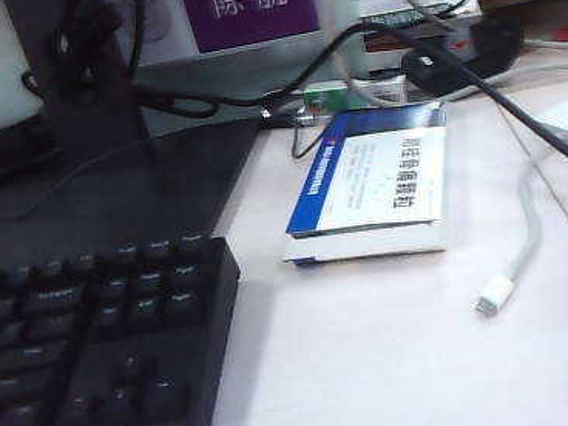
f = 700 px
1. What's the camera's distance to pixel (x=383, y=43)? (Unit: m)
0.64m.
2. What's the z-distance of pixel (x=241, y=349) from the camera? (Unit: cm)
37cm.
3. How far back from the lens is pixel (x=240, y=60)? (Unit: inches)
25in.
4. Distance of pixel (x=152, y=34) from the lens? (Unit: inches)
24in.
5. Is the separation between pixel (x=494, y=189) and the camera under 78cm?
Yes.
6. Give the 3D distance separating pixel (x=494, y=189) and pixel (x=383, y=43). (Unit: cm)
24cm.
